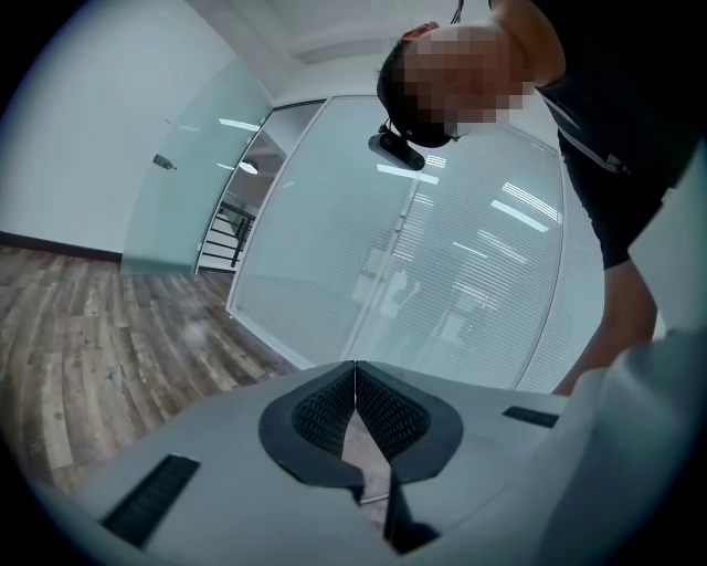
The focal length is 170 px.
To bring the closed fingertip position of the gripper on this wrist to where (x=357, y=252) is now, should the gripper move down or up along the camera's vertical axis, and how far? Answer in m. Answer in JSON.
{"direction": "up", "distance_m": 0.233}

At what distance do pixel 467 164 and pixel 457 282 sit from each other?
2.614 ft

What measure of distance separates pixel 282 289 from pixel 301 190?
0.761 meters

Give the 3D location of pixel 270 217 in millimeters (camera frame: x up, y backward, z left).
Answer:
(530, -1228, 675)

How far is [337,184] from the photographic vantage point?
1.071m

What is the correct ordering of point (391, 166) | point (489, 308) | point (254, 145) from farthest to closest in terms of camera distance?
point (254, 145)
point (391, 166)
point (489, 308)

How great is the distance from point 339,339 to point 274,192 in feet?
4.192

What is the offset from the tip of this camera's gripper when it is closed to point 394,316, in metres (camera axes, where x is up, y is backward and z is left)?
(-0.144, -0.816, -0.230)

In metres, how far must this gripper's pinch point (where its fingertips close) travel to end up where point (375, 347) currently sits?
0.909

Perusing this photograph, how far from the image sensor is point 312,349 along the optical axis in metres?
1.058

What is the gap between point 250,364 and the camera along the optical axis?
2.877 ft

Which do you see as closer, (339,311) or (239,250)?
(339,311)

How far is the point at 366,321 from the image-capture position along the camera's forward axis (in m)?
0.966

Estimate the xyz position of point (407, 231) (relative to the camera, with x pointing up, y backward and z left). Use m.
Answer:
(0.297, -0.929, -0.315)

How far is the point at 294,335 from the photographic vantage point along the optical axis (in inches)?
43.35

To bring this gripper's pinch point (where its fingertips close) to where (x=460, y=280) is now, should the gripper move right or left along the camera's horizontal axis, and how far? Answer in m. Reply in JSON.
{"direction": "right", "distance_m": 0.589}

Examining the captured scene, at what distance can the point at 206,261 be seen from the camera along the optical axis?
75.55 inches

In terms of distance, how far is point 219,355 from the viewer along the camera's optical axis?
0.803 metres

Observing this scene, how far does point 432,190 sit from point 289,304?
119.6 centimetres

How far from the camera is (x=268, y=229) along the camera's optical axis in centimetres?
122.0

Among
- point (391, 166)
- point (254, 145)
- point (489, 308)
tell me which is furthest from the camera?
point (254, 145)

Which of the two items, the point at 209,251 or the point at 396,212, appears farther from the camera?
the point at 209,251

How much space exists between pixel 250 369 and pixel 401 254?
1126 millimetres

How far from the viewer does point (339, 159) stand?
108.1 cm

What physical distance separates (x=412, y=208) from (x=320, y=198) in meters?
0.629

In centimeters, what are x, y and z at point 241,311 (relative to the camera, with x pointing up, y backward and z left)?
(-24.9, -126.8, 95.8)

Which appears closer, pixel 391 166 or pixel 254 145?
pixel 391 166
